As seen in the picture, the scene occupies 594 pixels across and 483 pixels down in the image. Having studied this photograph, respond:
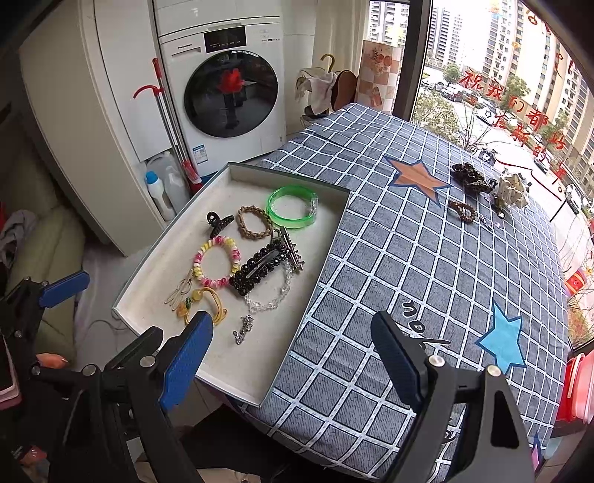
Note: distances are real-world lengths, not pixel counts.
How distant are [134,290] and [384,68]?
1.078 metres

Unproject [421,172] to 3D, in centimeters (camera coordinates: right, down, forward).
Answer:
(27.2, -16.8, 39.7)

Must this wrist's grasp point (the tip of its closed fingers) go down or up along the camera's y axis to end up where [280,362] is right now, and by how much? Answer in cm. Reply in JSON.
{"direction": "down", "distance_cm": 7.4}

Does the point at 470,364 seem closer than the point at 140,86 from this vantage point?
Yes

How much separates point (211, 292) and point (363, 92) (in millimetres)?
1016

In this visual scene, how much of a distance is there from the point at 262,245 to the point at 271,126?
114.7 cm

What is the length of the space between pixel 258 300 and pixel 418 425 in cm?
22.3

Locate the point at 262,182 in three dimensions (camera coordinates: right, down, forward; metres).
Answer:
(-0.045, -0.115, 0.356)

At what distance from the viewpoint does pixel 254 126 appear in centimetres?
112.0

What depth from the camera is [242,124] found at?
1.073 meters

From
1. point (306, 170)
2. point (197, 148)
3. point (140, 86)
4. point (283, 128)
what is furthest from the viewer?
point (283, 128)

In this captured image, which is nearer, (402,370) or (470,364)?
(402,370)

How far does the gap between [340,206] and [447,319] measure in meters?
0.218

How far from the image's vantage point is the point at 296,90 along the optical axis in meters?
1.071

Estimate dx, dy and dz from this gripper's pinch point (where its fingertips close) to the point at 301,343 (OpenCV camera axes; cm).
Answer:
(1.0, 5.8, 10.0)

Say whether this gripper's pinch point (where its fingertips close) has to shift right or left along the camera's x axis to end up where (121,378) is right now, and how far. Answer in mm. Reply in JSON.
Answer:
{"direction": "left", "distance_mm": 64}

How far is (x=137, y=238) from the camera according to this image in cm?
93.4

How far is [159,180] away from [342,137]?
3.011ft

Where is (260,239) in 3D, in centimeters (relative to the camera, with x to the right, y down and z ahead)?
(-4.0, -1.9, 30.0)

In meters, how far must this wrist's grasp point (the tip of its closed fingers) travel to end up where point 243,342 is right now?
0.125

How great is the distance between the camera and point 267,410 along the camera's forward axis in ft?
0.618

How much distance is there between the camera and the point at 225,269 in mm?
275

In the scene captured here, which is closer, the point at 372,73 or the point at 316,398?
the point at 316,398

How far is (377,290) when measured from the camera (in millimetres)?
260

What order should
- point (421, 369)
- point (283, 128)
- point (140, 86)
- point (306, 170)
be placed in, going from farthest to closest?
point (283, 128) > point (140, 86) > point (306, 170) > point (421, 369)

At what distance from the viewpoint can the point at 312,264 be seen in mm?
278

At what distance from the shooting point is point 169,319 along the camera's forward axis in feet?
0.786
